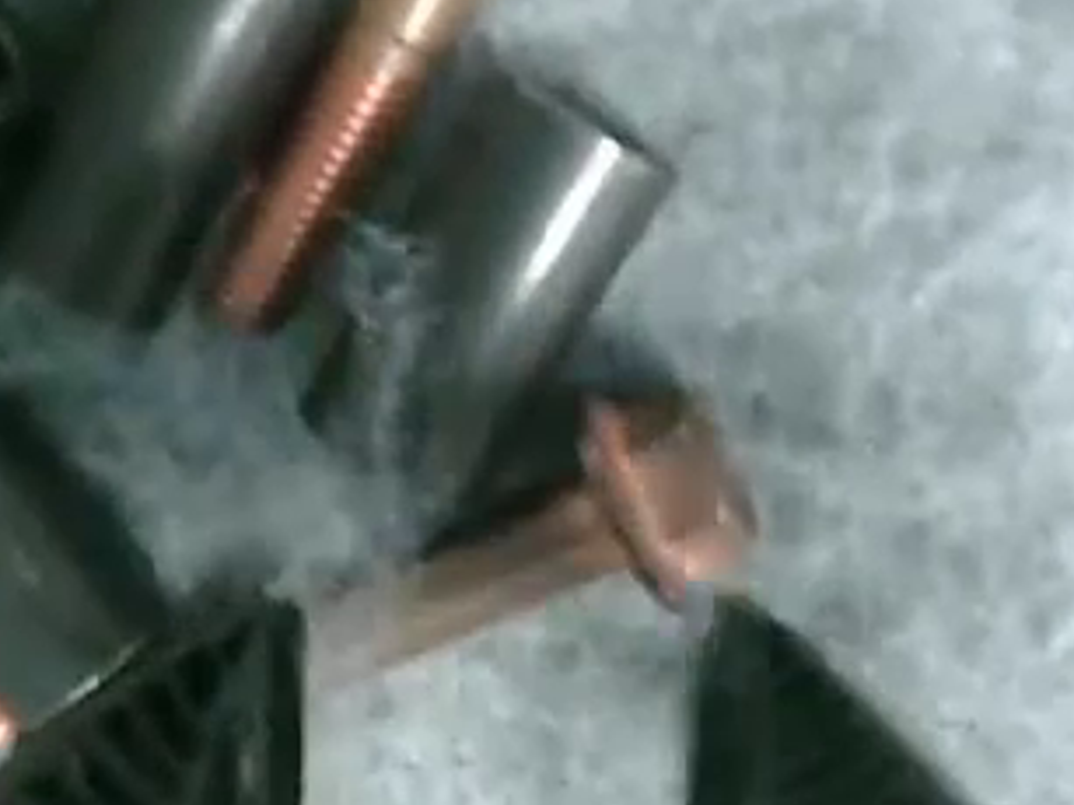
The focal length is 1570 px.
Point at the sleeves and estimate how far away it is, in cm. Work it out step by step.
Position in the image: (162, 106)
Endpoints: (79, 73), (258, 163)
Apparent size = √((258 − 79)² + (163 − 73)²) = 200 px
Real size ≈ 1.6 cm
Distance = focal length × real size / apparent size = 1570 × 1.6 / 200 = 12.6 cm
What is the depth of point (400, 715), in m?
0.146
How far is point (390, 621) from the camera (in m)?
0.137
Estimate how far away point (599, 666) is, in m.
0.141
